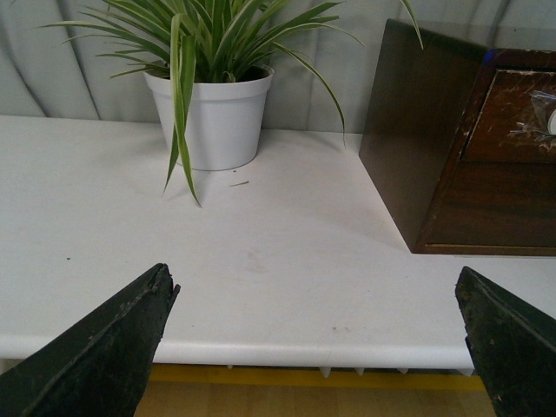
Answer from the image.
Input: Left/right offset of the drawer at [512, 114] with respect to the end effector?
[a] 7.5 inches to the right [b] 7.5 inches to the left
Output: a
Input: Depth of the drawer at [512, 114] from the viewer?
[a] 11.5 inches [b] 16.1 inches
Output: a
